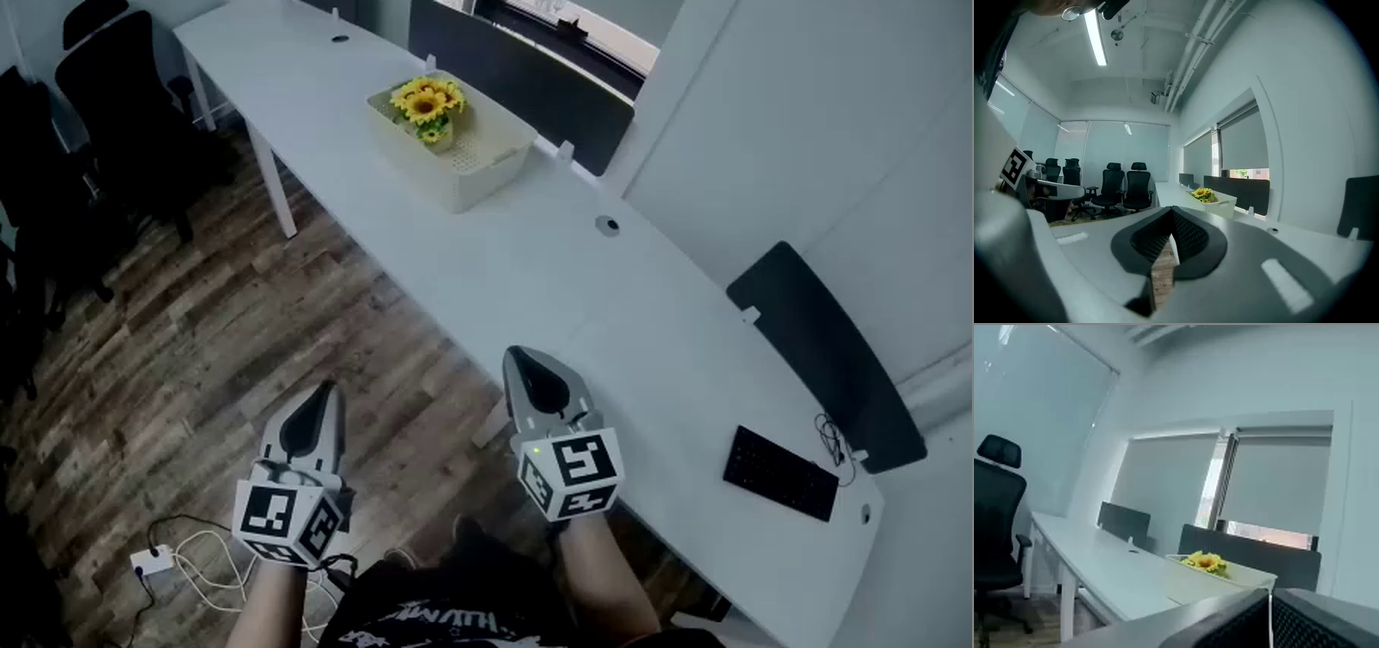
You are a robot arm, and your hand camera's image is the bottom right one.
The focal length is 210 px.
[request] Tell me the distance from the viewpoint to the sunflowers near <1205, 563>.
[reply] 75.1 centimeters
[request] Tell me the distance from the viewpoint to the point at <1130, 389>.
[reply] 241.1 centimeters
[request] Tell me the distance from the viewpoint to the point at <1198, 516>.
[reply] 148.5 centimeters
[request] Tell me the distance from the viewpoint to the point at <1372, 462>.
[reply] 66.0 centimeters
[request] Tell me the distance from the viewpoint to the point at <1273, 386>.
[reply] 117.1 centimeters
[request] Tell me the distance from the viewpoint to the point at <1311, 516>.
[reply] 97.1 centimeters
